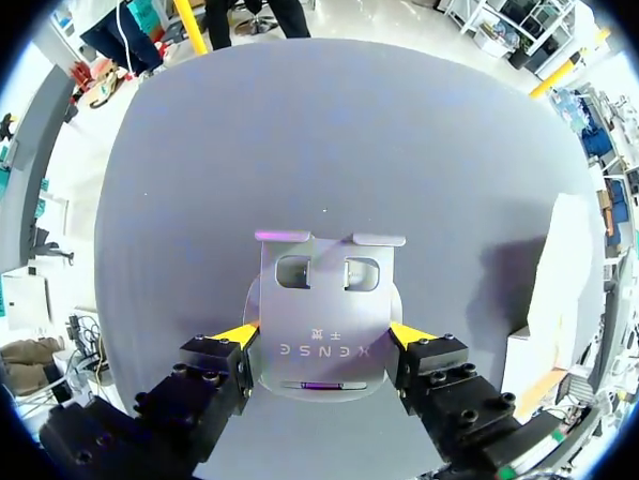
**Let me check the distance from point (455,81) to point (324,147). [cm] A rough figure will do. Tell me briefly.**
Measured point to point, point (455,81) and point (324,147) are 27 centimetres apart.

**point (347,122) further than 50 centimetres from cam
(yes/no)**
no

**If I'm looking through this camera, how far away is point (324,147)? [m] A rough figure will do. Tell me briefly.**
The depth of point (324,147) is 0.22 metres.

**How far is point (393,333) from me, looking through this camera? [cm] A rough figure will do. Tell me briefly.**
The z-distance from the camera to point (393,333) is 9 centimetres.

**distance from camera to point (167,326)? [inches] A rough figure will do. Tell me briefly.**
From the viewpoint of this photo, point (167,326) is 7 inches away.

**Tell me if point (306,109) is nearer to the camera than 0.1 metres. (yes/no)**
no

